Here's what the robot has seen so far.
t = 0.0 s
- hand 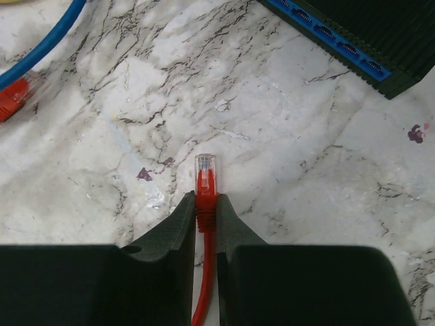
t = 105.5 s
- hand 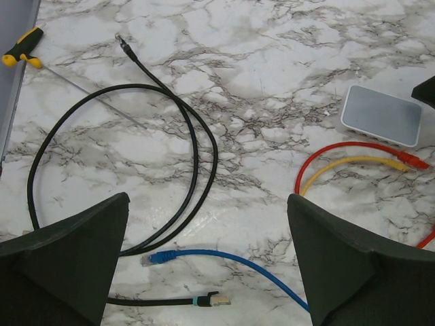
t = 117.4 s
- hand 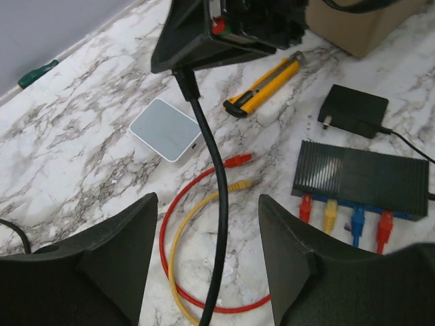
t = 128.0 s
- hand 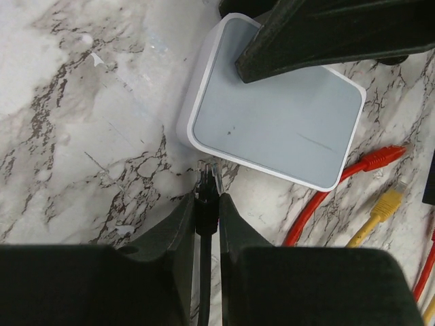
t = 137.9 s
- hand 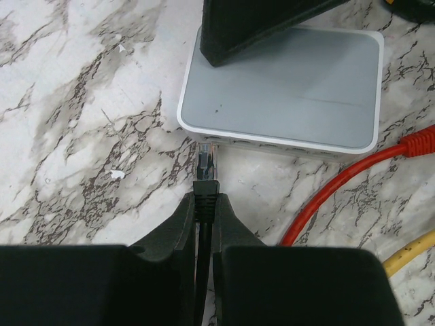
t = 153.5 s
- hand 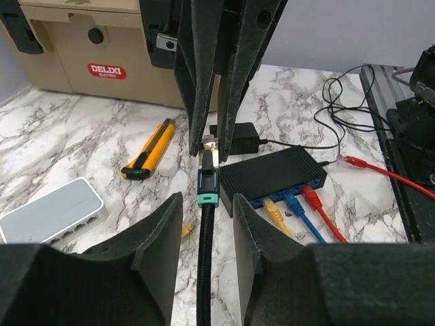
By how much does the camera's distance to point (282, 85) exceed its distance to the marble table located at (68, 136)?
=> 0.136 m.
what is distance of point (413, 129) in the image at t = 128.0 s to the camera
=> 0.221 m.
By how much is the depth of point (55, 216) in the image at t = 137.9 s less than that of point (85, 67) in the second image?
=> 0.252 m.
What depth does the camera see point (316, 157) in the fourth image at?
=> 0.156 m.
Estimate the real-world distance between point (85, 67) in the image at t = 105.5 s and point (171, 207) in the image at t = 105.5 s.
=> 0.262 m.
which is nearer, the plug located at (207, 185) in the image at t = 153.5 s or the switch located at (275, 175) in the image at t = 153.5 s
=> The plug.
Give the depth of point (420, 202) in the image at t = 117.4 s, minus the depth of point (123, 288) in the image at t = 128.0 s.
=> 0.237 m.
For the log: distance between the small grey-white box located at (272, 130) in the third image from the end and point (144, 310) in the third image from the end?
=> 0.108 m.
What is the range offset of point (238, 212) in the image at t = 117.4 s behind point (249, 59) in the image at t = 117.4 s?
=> 0.152 m.
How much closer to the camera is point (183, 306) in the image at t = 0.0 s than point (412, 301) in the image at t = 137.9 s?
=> 0.048 m.
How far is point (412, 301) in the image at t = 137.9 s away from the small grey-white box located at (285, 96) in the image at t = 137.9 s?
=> 0.125 m.
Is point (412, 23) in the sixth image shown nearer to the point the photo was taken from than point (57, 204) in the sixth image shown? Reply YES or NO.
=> NO.
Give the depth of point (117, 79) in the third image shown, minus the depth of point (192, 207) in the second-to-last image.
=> 0.354 m.
